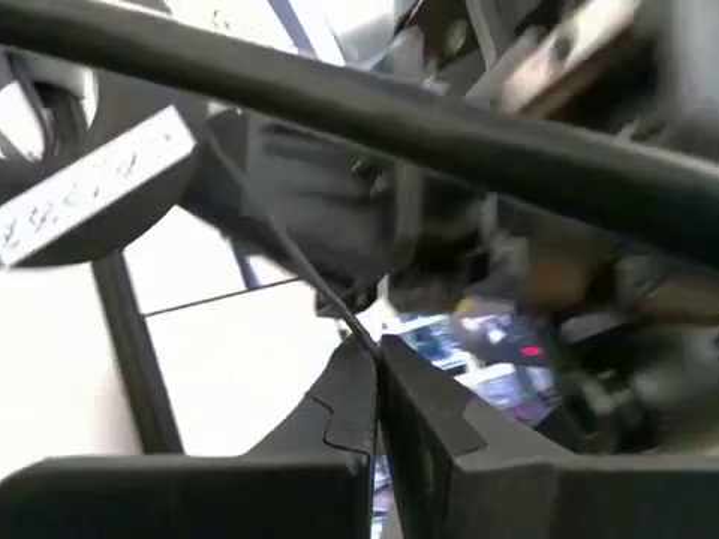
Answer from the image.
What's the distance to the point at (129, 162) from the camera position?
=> It's about 11.1 cm away.
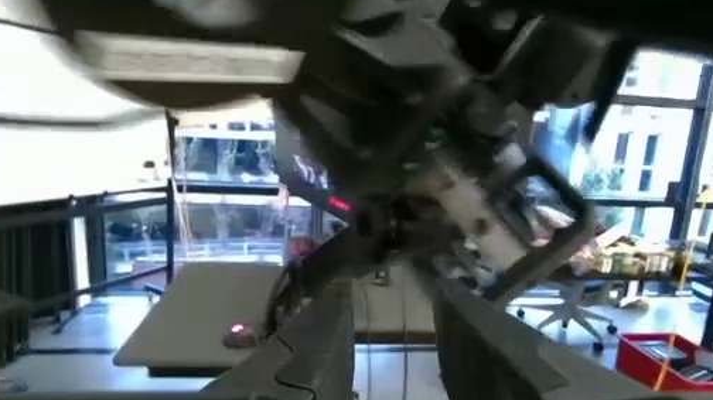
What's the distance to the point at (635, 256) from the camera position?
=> It's about 216.0 cm away.
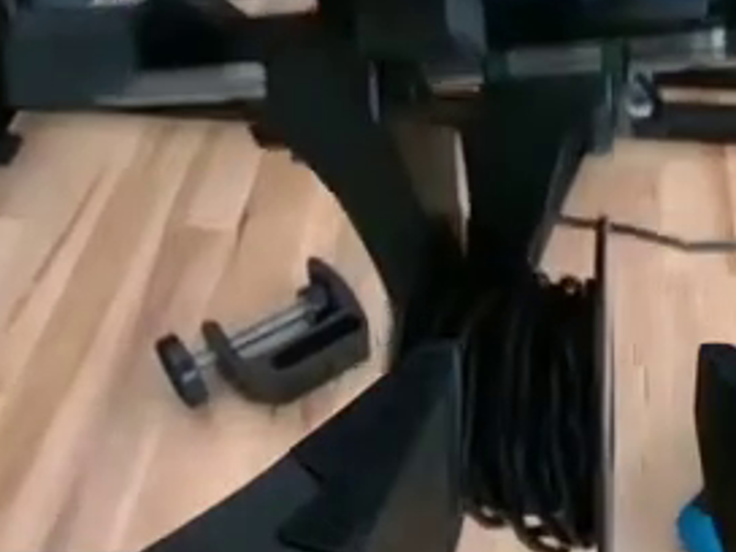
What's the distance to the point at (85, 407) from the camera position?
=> It's about 49.2 cm away.
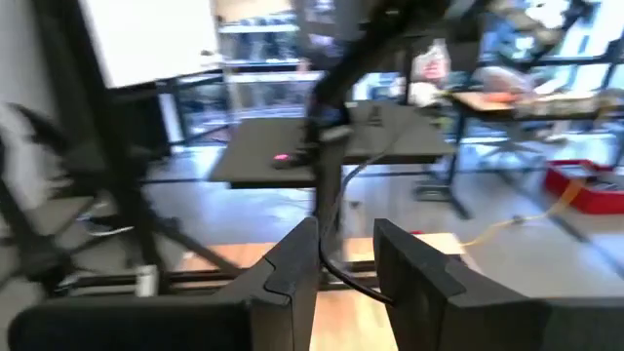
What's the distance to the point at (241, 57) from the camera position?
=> It's about 316.6 cm away.
